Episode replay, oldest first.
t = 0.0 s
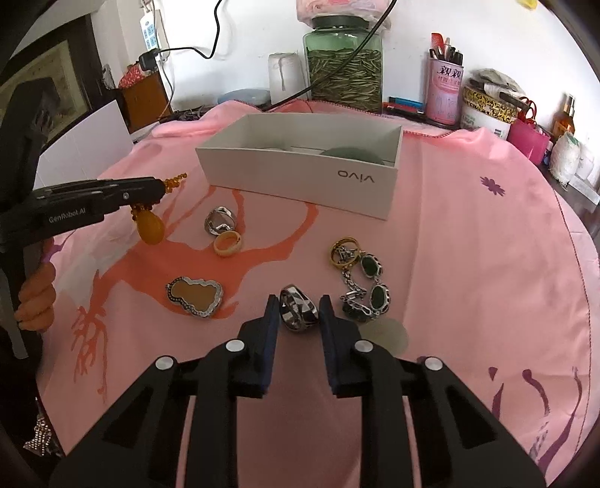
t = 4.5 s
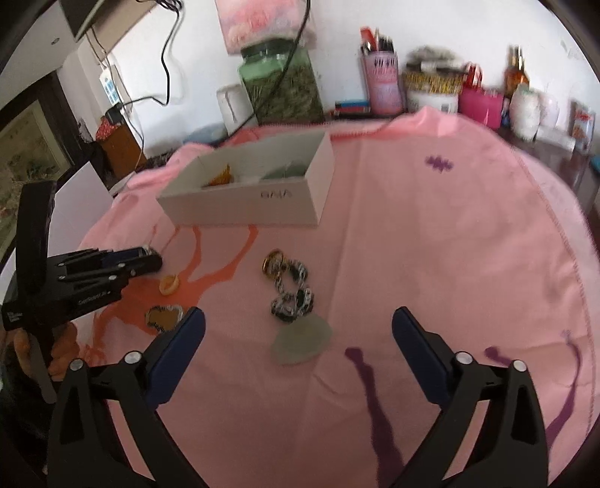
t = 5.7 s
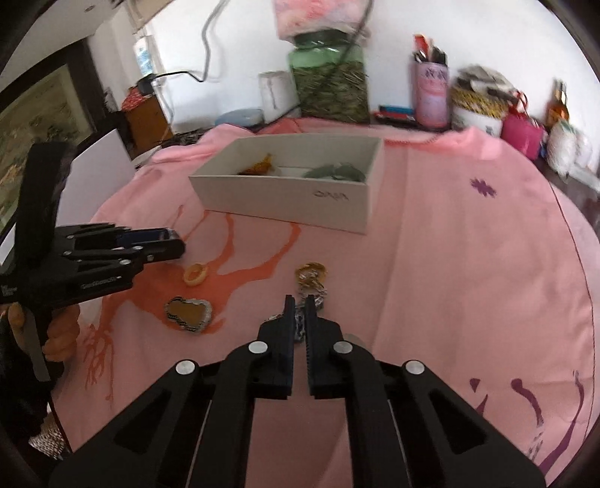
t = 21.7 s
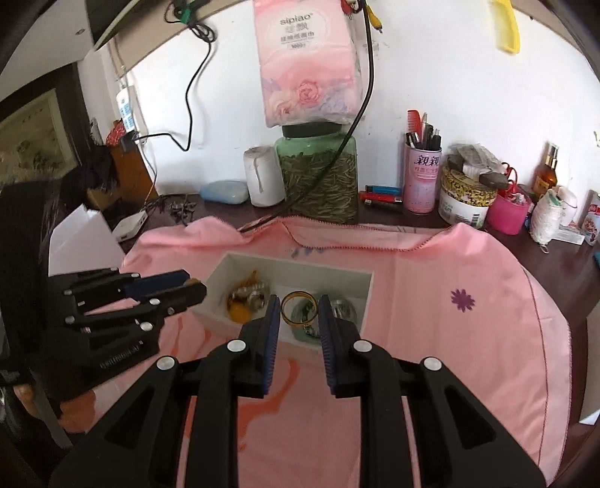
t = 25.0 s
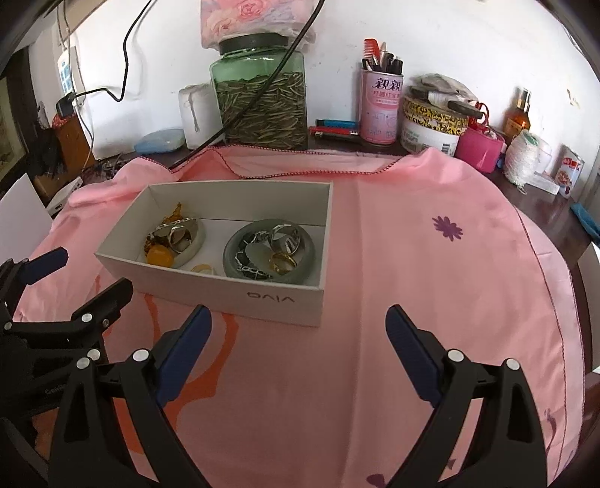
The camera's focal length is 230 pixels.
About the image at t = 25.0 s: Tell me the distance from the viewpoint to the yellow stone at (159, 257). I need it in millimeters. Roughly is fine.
Around 166 mm.
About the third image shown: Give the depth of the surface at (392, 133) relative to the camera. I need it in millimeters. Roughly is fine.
Around 271 mm.
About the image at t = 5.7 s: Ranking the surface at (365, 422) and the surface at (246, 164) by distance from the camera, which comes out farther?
The surface at (246, 164).
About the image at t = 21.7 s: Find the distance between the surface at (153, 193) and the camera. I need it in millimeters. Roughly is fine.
Around 659 mm.
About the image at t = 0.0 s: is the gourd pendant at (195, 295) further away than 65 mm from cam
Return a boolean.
True
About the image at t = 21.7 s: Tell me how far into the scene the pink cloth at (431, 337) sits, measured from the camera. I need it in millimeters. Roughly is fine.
Around 199 mm.
